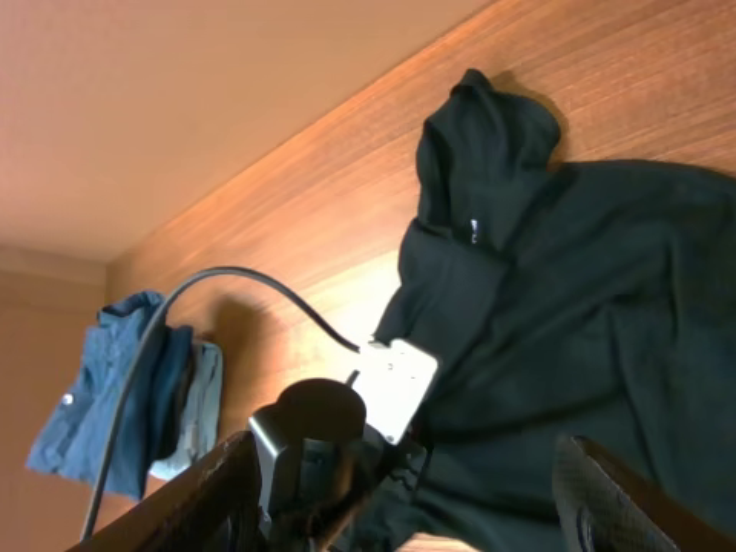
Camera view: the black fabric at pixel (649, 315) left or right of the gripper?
Right
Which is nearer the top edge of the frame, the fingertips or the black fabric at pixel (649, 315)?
The black fabric at pixel (649, 315)
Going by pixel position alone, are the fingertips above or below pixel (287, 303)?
Below
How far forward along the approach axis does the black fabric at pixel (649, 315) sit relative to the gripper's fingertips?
270 millimeters
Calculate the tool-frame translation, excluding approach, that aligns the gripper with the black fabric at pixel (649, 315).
Right by 179 millimeters, down by 119 millimeters
